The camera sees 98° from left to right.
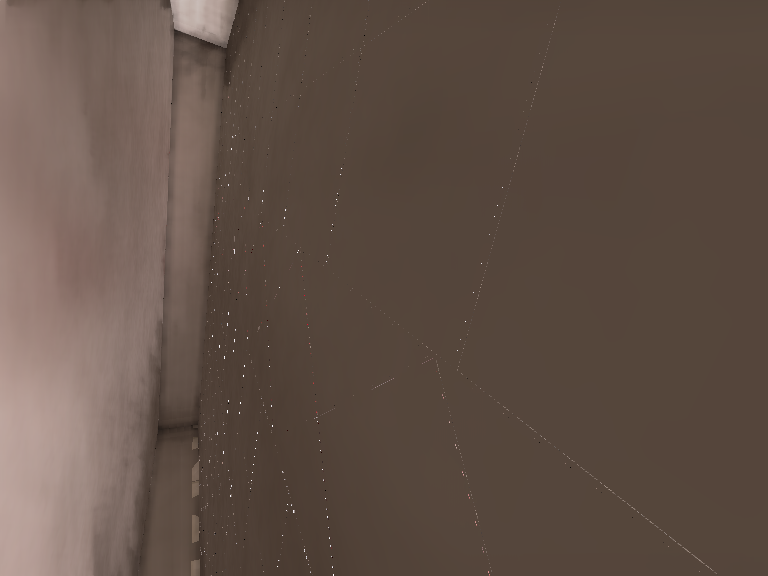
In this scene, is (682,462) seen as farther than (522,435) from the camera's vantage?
No

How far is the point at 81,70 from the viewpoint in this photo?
1.386ft

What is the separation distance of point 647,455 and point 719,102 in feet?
0.33

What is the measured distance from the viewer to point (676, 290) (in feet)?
0.31

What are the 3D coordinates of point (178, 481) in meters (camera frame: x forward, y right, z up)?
(2.010, -1.239, -1.167)

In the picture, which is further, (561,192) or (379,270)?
(379,270)

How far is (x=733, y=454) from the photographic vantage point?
8.3 centimetres

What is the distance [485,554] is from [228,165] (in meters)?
1.54

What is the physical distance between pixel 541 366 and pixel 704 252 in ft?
0.20

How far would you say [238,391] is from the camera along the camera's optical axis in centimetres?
80.7

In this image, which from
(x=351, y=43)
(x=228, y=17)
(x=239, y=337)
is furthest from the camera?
(x=228, y=17)

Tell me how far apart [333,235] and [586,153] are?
0.778ft

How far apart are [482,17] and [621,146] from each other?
0.11 meters

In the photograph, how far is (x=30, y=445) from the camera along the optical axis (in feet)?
1.12

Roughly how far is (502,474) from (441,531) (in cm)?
5.9

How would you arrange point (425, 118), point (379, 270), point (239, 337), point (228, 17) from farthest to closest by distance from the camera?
point (228, 17), point (239, 337), point (379, 270), point (425, 118)

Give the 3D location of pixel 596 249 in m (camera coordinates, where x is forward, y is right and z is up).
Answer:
(0.113, 0.072, 0.013)

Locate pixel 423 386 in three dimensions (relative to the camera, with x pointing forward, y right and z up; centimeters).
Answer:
(19.0, 2.3, -5.6)

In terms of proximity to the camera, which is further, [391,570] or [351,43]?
[351,43]

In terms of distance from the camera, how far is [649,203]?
0.330ft

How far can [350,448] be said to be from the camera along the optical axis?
0.27 metres

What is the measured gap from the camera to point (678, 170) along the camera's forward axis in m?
0.10

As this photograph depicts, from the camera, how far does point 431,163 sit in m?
0.19
